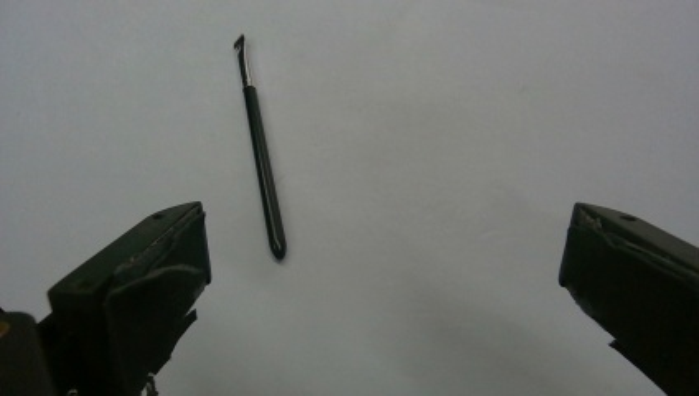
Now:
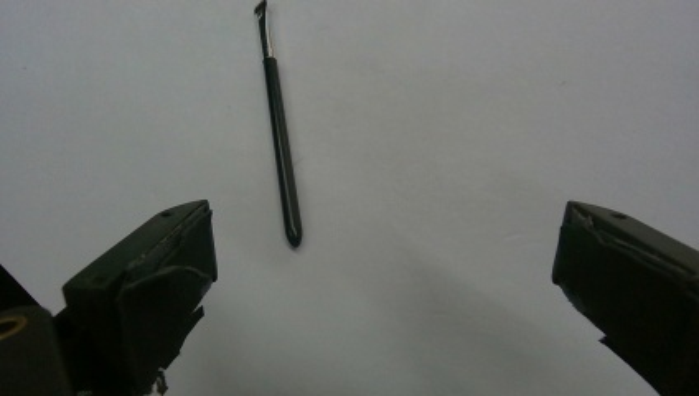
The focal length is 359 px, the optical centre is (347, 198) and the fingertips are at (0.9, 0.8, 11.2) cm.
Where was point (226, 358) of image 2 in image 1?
[215, 370]
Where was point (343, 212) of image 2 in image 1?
[326, 223]
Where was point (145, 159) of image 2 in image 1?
[133, 187]
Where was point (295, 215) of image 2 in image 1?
[279, 229]
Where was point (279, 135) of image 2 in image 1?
[260, 155]
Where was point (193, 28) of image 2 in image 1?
[177, 65]
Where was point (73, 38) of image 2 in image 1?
[65, 83]
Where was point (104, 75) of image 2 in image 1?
[94, 113]
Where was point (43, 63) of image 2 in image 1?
[37, 108]
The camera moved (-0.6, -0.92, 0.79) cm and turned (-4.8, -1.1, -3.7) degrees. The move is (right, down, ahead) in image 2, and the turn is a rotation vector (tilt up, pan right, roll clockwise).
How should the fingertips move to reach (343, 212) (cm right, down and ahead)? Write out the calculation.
In image 1: (326, 223)
Lens distortion: small
Corrected for the turn = (326, 223) rotated by (4.8, 1.1, 3.7) degrees = (332, 192)
Disparity in y = 192 - 212 = -20 px
Pixels from centre = 192 - 198 = -6 px
Depth = (focal length × move down - pixels from centre × move ahead) / disparity = (359 × (-0.92) - (-6) × 0.79) / (-20) = (-330.28 - (-4.74)) / (-20) = -325.54 / (-20) = 16.3 cm
Right of the camera = (x - centre x) × depth / focal length = (343 - 347) × 16.3 / 359 = -0.2 cm
Down from the camera = (y - centre y) × depth / focal length = (212 - 198) × 16.3 / 359 = 0.6 cm
From the fingertips = (right, down, depth) - fingertips = (-0.2, 0.6, 16.3) - (0.9, 0.8, 11.2) = (-1.1, -0.2, 5.1) cm
Would the fingertips close on that exact spot? no
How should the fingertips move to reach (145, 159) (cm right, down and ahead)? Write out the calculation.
In image 1: (133, 187)
Lens distortion: small
Corrected for the turn = (133, 187) rotated by (4.8, 1.1, 3.7) degrees = (143, 143)
Disparity in y = 143 - 159 = -16 px
Pixels from centre = 143 - 198 = -55 px
Depth = (focal length × move down - pixels from centre × move ahead) / disparity = (359 × (-0.92) - (-55) × 0.79) / (-16) = (-330.28 - (-43.45)) / (-16) = -286.83 / (-16) = 17.9 cm
Right of the camera = (x - centre x) × depth / focal length = (145 - 347) × 17.9 / 359 = -10.1 cm
Down from the camera = (y - centre y) × depth / focal length = (159 - 198) × 17.9 / 359 = -1.9 cm
From the fingertips = (right, down, depth) - fingertips = (-10.1, -1.9, 17.9) - (0.9, 0.8, 11.2) = (-11.0, -2.7, 6.7) cm
Would the fingertips close on that exact spot? no
